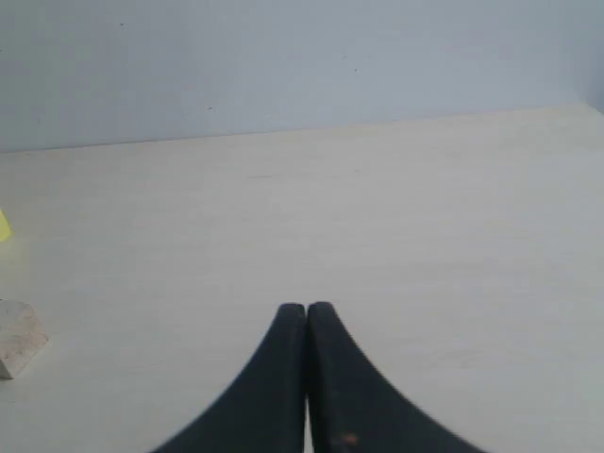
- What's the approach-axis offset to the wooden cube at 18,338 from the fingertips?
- Approximately 18.9 centimetres.
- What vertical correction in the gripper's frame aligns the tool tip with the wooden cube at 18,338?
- It's 13.4 centimetres down.
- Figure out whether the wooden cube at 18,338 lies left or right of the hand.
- For the wooden cube at 18,338, it's left.
